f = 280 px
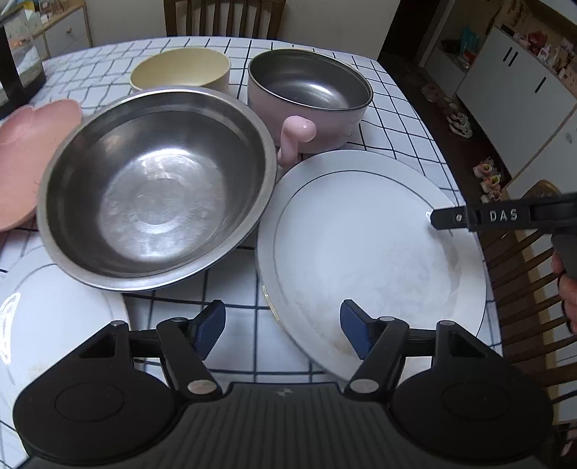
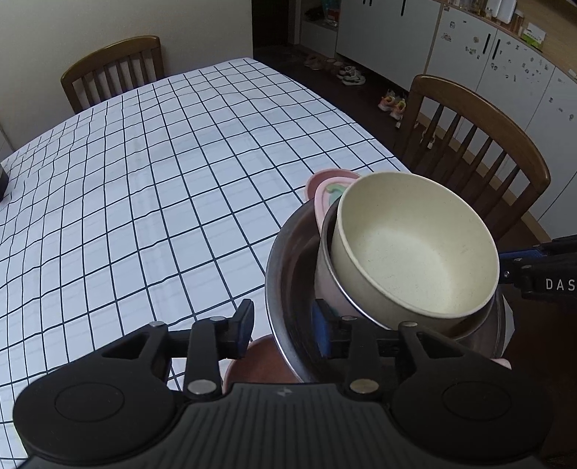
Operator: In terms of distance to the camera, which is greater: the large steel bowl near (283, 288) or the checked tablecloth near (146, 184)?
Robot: The checked tablecloth
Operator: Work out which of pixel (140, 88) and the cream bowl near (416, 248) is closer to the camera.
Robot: The cream bowl near (416, 248)
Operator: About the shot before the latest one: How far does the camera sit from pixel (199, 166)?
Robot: 24 centimeters
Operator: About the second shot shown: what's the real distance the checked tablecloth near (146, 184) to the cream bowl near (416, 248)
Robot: 32 centimeters
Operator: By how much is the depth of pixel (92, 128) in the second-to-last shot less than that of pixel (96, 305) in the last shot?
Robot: 4 centimeters
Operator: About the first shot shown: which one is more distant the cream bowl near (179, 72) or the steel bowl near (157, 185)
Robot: The cream bowl
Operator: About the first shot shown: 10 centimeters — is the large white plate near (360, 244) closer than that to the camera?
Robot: Nope
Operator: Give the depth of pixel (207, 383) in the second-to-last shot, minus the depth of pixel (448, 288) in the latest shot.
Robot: -10 centimeters
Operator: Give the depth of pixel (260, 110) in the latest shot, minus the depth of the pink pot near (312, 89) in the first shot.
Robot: 15 centimeters
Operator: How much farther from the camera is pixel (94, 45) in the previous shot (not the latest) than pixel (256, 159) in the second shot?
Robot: 42 centimeters
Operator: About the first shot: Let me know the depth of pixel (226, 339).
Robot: 18 centimeters
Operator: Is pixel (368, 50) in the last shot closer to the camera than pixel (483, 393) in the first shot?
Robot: Nope
